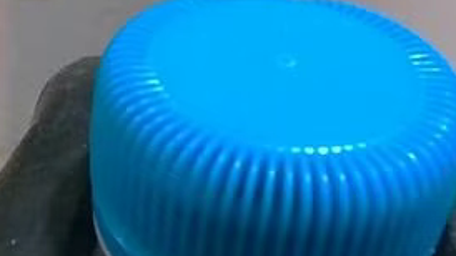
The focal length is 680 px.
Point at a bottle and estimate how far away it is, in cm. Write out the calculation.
Position in the image: (282, 135)
Edges: (95, 226), (443, 226)
Span in pixels = 443 - 95 = 348 px
Actual span ≈ 3.1 cm
Distance from the camera = focal length * actual span / span in pixels = 680 * 3.1 / 348 = 6.1 cm
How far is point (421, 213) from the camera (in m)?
0.06
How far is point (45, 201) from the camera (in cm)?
6.4
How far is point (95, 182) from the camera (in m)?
0.06
